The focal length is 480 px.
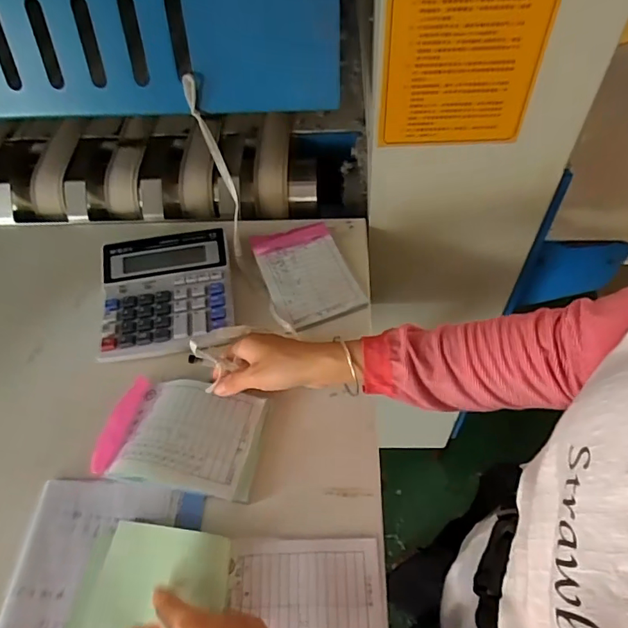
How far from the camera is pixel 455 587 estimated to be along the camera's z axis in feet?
1.350

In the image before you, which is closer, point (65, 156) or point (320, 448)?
point (320, 448)

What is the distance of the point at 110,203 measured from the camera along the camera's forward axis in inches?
28.43

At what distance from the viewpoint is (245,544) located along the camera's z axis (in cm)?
43.1

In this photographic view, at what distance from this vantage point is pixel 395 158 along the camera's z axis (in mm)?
583

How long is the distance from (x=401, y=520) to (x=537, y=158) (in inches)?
40.28

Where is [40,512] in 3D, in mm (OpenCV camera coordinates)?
(-260, 190, 462)

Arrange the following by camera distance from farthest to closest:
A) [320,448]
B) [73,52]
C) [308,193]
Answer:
[308,193] → [73,52] → [320,448]

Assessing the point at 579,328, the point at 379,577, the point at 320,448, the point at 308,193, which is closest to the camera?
the point at 579,328

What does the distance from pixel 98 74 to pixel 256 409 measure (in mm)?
423

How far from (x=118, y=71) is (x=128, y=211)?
0.208m

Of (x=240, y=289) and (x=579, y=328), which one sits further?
(x=240, y=289)

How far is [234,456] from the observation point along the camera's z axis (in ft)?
1.522

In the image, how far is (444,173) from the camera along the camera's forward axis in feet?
1.985

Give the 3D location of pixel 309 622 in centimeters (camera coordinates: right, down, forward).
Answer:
(-0.3, 25.1, 39.1)

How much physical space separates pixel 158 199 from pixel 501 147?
0.458m

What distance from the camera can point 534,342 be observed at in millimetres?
391

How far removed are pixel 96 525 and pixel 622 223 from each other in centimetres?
105.5

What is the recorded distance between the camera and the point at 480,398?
0.423m

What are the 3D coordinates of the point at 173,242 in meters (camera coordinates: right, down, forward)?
(-0.178, -0.091, 0.619)

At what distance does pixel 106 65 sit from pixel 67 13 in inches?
2.27

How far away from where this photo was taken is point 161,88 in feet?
1.828

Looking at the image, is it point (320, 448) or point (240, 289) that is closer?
point (320, 448)
